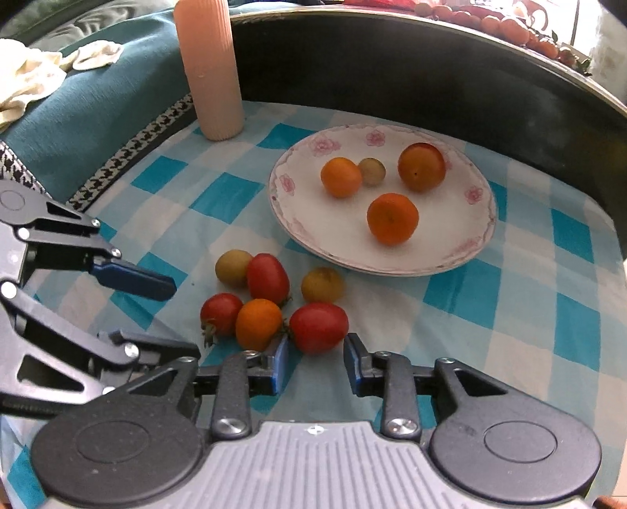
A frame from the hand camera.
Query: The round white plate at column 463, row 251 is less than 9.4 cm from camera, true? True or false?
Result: False.
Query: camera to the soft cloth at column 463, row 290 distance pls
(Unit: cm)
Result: 19.1 cm.
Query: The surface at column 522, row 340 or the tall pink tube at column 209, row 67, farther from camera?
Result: The tall pink tube at column 209, row 67.
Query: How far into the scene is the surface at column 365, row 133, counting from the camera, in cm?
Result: 26.4 cm.
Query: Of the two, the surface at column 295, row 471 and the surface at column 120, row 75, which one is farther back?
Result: The surface at column 120, row 75.
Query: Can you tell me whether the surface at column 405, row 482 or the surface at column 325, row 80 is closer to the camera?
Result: The surface at column 405, row 482.
